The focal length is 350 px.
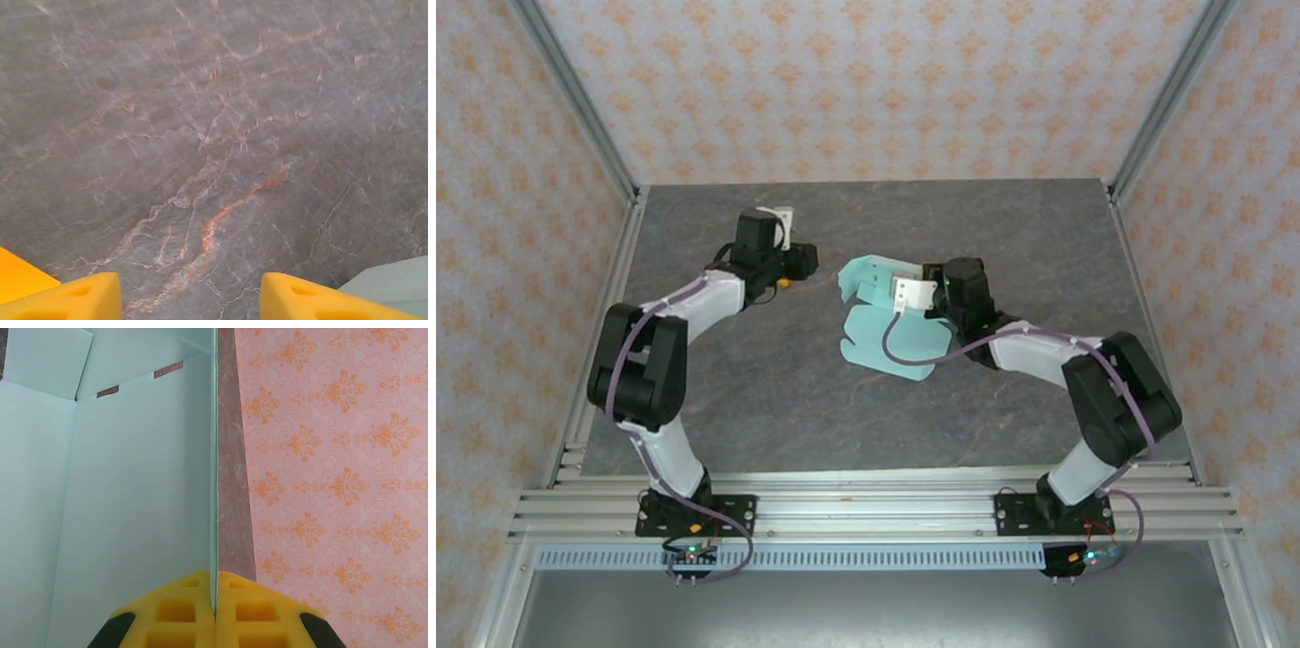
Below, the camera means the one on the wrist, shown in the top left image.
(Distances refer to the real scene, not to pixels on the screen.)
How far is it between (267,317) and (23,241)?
142 millimetres

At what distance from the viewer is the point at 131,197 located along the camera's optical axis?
0.668 ft

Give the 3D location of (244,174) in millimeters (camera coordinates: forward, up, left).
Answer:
(236, -9, -20)

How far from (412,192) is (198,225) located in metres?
0.18

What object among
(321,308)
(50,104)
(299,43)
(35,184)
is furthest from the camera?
(299,43)

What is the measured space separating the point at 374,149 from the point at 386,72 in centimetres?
8.9

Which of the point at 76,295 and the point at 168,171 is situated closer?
the point at 76,295

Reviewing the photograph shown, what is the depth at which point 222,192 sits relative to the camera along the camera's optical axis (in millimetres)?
225

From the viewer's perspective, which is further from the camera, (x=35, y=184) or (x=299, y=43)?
(x=299, y=43)

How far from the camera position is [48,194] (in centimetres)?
18.7

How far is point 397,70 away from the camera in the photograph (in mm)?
336

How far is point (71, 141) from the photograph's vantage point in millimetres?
203

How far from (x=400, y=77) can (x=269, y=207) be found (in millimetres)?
199

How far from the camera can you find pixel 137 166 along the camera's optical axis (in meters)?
0.21

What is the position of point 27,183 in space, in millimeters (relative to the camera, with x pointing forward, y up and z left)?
(186, -13, 103)

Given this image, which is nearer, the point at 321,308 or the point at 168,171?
the point at 321,308

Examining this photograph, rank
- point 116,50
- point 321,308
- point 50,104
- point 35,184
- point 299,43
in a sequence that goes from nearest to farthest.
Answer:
1. point 321,308
2. point 35,184
3. point 50,104
4. point 116,50
5. point 299,43

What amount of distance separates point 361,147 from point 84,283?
0.25 meters

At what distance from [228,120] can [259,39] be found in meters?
0.09

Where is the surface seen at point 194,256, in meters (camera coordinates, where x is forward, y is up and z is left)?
(0.204, -0.056, 0.012)

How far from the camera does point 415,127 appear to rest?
1.028 ft

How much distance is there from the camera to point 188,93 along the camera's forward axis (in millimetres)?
245

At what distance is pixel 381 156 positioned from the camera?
11.25 inches
